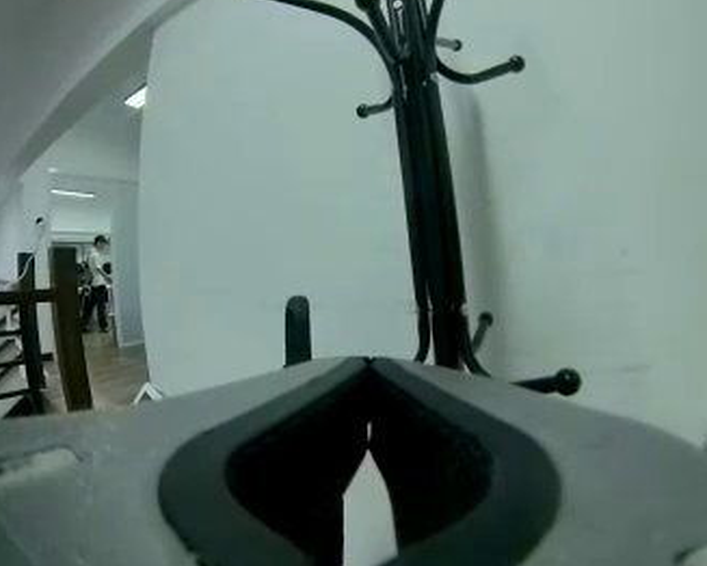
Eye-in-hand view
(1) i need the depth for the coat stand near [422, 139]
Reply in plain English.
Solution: Roughly 30.6 centimetres.
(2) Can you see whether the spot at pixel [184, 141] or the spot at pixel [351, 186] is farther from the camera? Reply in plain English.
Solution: The spot at pixel [184, 141] is more distant.
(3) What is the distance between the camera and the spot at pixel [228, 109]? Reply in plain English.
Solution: Depth: 81.1 centimetres.
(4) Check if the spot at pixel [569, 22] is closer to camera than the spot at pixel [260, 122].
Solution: Yes.
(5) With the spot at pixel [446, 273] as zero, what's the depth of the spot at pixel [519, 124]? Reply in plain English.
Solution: The gap is 17.6 centimetres.
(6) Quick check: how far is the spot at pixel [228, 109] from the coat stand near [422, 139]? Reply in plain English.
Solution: It comes to 74.9 centimetres.
